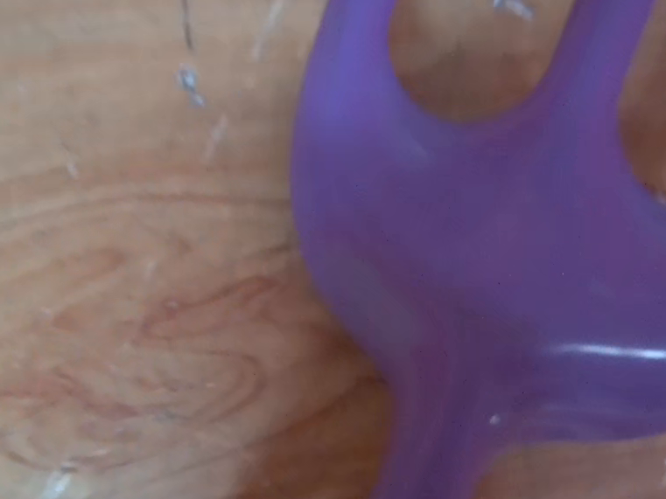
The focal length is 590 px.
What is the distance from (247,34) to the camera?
98 mm

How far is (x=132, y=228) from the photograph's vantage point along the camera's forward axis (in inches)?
3.92

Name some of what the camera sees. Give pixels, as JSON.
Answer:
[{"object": "pink-handled purple rake", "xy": [540, 238]}]

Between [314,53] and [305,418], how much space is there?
0.180 ft

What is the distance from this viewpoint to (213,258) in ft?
0.323

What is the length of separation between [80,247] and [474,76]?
0.228 feet

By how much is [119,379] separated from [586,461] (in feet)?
0.258

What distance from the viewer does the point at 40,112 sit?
101mm

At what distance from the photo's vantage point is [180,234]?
0.325 ft

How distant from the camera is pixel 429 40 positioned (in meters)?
0.096

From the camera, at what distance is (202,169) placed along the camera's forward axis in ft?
0.324

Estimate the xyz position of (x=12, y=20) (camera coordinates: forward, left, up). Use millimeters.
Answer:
(102, 52, 34)

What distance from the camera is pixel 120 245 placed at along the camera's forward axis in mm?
100

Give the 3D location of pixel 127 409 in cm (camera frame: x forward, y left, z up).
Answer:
(9.9, 3.4, -2.5)
